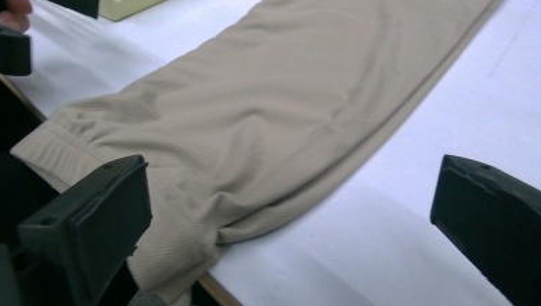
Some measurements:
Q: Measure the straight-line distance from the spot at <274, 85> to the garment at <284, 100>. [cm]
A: 1.9
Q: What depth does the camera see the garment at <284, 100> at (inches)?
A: 8.0
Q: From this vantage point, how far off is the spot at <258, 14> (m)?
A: 0.296
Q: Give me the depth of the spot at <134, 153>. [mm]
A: 178
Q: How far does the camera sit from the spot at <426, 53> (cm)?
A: 23.4
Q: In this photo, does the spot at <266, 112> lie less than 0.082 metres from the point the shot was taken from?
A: no
